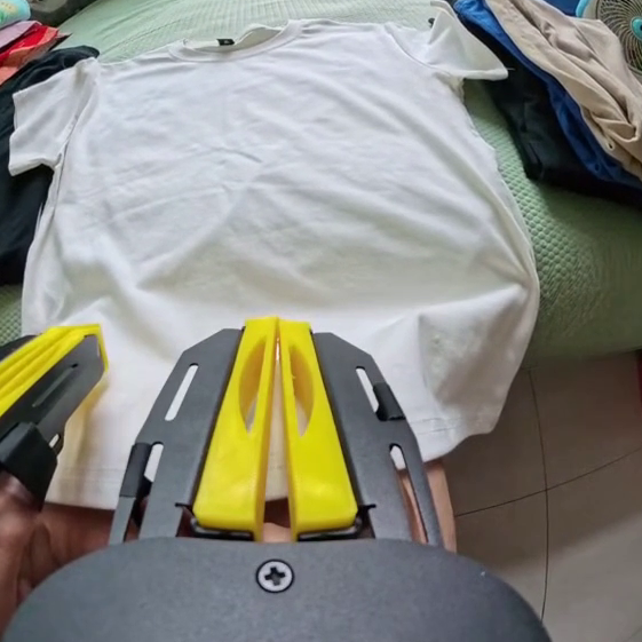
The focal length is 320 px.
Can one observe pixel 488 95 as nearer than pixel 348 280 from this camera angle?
No

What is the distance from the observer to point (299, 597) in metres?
0.039

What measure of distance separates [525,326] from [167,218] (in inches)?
13.75

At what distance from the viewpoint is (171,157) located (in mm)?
306

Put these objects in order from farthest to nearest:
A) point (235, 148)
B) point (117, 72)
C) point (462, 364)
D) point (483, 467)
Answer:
point (483, 467) → point (117, 72) → point (235, 148) → point (462, 364)

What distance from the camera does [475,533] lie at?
0.637 meters

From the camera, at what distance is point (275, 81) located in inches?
13.75

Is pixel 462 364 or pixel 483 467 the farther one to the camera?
pixel 483 467

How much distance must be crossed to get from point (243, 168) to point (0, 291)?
12.85 inches

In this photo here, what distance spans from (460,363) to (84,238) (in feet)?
1.228

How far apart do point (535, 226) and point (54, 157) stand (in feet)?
1.834

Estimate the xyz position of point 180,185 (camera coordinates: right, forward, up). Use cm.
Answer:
(-14.0, 28.9, 13.9)

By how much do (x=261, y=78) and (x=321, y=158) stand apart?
0.632ft

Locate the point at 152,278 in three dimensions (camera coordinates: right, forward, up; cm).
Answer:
(-14.7, 25.6, 3.9)

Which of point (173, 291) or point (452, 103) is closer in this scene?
point (173, 291)

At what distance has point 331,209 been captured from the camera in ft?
0.882

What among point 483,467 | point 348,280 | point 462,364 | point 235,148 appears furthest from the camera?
point 483,467

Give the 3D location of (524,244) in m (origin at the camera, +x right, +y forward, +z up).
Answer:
(0.184, 0.255, 0.070)

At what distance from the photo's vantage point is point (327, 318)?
249 millimetres

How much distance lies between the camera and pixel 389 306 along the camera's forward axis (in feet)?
0.830

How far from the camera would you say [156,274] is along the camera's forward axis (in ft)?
0.844

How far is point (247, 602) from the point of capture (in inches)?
1.46

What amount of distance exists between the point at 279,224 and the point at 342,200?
0.194 ft
